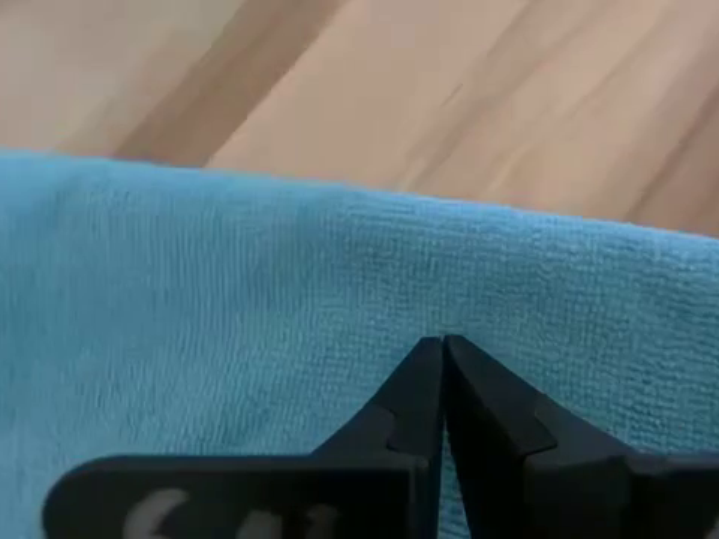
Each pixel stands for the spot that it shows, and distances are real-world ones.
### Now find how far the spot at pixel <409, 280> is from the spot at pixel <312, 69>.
66 millimetres

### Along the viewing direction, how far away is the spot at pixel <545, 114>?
115 millimetres

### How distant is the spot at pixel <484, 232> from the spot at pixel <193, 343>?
71 millimetres

